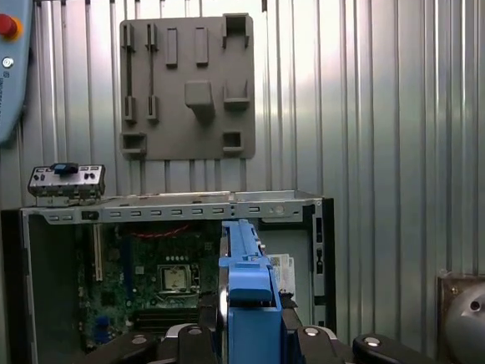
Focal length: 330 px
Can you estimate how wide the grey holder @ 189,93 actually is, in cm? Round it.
20 centimetres or so.

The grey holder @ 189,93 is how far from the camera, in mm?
The camera is 372 millimetres from the grey holder @ 189,93.

